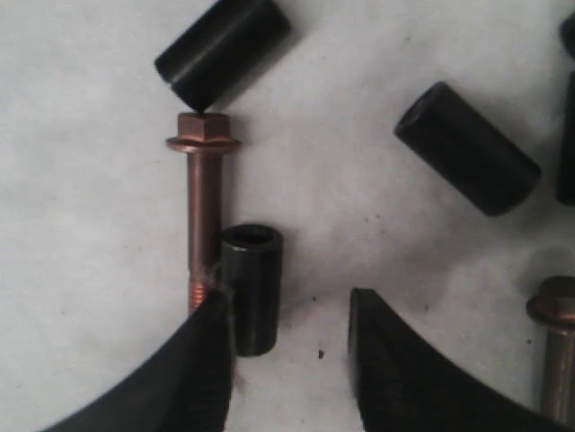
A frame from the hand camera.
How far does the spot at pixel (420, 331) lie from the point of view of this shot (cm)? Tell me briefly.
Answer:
14.0cm or so.
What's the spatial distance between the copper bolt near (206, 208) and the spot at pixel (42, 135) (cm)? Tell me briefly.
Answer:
The distance is about 5.9cm.
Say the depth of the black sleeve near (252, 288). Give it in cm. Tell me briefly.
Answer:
Maybe 12.1cm.
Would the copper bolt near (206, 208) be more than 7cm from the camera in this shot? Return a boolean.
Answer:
True
